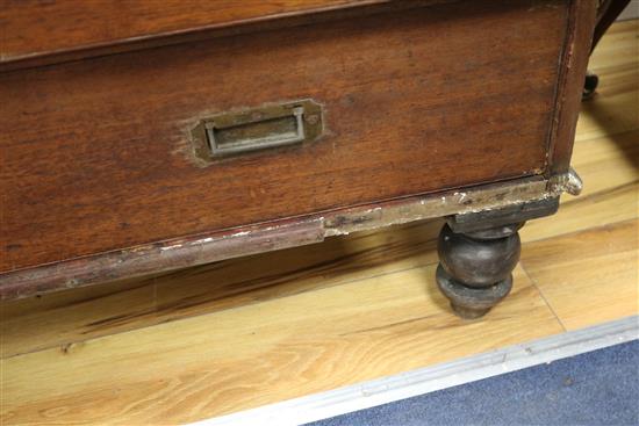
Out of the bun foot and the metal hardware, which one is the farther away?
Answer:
the bun foot
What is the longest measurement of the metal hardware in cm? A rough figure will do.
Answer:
10 cm
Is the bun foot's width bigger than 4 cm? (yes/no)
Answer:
yes
